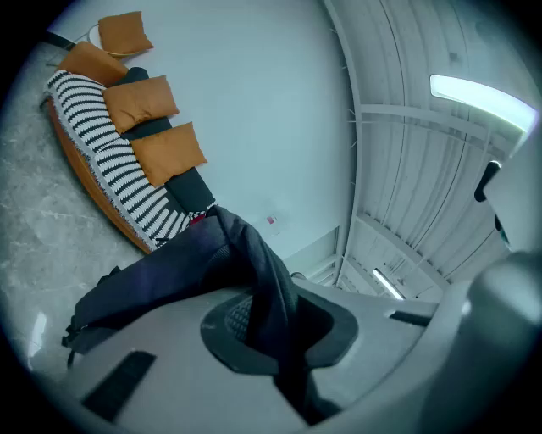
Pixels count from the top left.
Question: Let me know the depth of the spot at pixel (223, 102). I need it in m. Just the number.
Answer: 0.89

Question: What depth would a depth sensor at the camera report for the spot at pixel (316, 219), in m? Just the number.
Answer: 2.26

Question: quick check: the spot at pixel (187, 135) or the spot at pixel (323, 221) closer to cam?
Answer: spot at pixel (187, 135)

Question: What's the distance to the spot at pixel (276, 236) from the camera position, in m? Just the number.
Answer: 2.07

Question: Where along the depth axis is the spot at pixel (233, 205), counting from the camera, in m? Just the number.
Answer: 1.50

